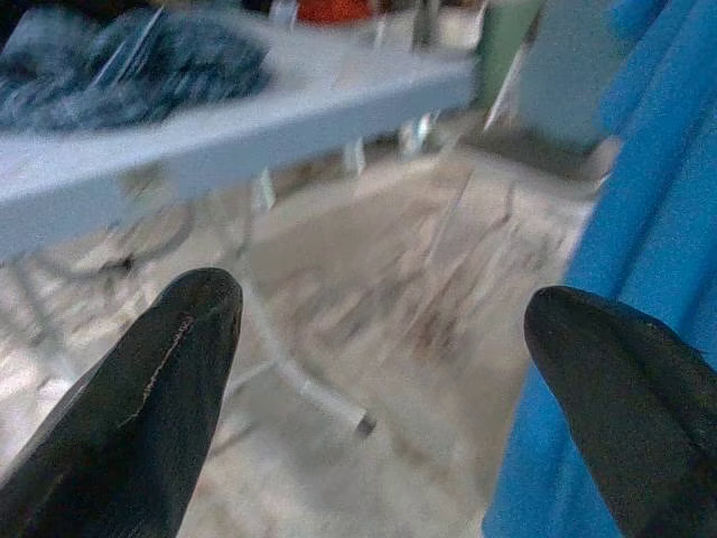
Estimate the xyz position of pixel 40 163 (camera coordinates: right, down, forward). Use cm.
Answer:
(-23.6, -7.7, 33.3)

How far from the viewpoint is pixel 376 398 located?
1001mm

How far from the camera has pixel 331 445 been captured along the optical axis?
92.1cm

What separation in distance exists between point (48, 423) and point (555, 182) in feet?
3.26

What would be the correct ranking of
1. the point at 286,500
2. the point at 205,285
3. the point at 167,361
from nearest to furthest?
the point at 167,361
the point at 205,285
the point at 286,500

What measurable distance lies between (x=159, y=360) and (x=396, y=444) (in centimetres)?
92.4

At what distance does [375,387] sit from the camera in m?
1.03

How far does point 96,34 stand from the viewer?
393mm

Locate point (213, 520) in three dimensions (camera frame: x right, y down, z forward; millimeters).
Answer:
(-269, 461, 823)

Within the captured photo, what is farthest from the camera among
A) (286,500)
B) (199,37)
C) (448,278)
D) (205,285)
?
(448,278)

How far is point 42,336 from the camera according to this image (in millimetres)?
722

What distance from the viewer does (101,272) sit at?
76.8 centimetres

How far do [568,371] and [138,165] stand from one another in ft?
1.09

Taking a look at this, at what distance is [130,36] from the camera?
0.39 m

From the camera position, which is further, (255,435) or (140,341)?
(255,435)

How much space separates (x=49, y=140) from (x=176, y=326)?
0.39m

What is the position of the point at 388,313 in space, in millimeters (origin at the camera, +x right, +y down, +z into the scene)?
(72, 121, 1210)

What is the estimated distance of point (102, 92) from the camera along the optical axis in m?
0.37

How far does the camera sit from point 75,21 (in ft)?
1.27

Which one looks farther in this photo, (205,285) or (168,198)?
(168,198)

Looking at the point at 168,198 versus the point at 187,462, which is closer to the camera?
the point at 187,462

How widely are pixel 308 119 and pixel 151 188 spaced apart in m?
0.15

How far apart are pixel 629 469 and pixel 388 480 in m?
0.88
